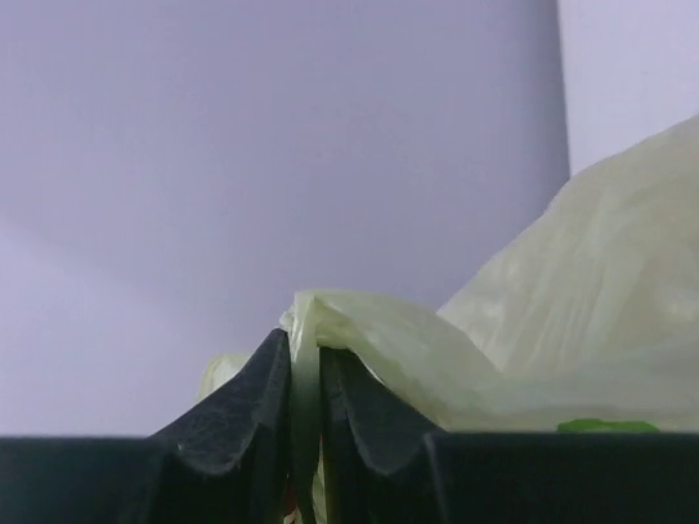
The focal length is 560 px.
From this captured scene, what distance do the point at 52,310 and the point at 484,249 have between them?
0.62 metres

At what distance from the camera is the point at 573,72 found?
63.1cm

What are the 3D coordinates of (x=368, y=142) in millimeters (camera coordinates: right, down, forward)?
(24, -153, 719)

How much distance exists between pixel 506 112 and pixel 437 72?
0.324 ft

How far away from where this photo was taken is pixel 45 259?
77.9 cm

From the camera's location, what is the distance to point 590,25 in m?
0.57

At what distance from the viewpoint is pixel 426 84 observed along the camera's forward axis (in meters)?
0.70

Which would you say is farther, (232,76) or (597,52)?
(232,76)

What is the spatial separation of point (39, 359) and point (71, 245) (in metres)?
0.18

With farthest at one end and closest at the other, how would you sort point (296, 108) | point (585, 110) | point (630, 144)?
point (296, 108) > point (585, 110) > point (630, 144)

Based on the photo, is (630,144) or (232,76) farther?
(232,76)

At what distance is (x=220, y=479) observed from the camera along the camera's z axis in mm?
42

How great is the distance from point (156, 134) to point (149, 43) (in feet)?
0.39

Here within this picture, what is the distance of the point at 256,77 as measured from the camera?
720 millimetres

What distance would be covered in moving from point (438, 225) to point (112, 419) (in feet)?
1.79

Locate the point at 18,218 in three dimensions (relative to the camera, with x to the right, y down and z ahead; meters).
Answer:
(-0.476, -0.063, 0.774)

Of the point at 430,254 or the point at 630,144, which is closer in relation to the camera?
the point at 630,144

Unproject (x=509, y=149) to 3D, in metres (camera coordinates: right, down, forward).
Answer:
(0.197, -0.139, 0.704)

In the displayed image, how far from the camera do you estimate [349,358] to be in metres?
0.12

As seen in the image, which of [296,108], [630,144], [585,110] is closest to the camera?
[630,144]

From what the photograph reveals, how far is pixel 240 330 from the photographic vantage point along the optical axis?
30.21 inches

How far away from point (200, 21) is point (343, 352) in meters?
0.71

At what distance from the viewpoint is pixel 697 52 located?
1.255 feet
